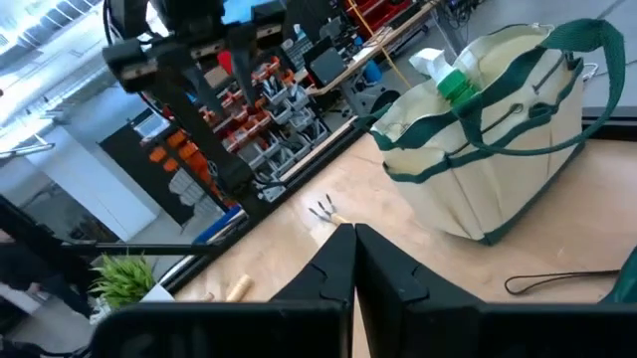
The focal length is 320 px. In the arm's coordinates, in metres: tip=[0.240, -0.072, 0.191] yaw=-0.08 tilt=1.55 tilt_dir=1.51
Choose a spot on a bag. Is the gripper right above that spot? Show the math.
Bag: pixel (497, 139)
Where the gripper would land: below the image
Gap right in the image ≈ 0.104 m
Gap up in the image ≈ 0.168 m
Image right, in the arm's axes = (cos(yaw), sin(yaw)) = (cos(-0.08), sin(-0.08)) = (0.997, -0.080)
Image up, in the arm's axes = (-sin(yaw), cos(yaw)) = (0.080, 0.997)
Move = gap right × image right + gap up × image up = 0.104 × (0.997, -0.080) + 0.168 × (0.080, 0.997) = (0.117, 0.159) m
Target = tip + move = (0.240, -0.072) + (0.117, 0.159) = (0.357, 0.087) m
Length of the move = √(0.117² + 0.159²) = 0.197 m
Lined up (within 0.02 m)? 0.197 ≥ 0.02, so no
